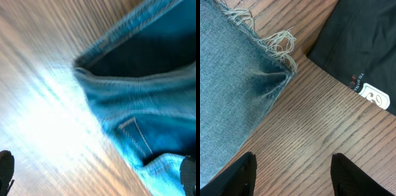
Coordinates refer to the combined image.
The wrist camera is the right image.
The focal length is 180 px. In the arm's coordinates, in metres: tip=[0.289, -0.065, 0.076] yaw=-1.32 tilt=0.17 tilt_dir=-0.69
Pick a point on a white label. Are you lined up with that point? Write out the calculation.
White label: at (375, 98)
Going straight down, the gripper lands at: (281, 105)
Error right in the image ≈ 0.095 m
Error up in the image ≈ 0.005 m
Image right, in the arm's axes = (cos(yaw), sin(yaw)) = (cos(-1.32), sin(-1.32)) = (0.248, -0.969)
Image up, in the arm's axes = (-sin(yaw), cos(yaw)) = (0.969, 0.248)
Move = error right × image right + error up × image up = 0.095 × (0.248, -0.969) + 0.005 × (0.969, 0.248) = (0.028, -0.091) m
Goal = tip + move = (0.289, -0.065) + (0.028, -0.091) = (0.317, -0.156) m
Length of the move = √(0.028² + (-0.091)²) = 0.095 m
Lined up (within 0.02 m)? 0.095 ≥ 0.02, so no
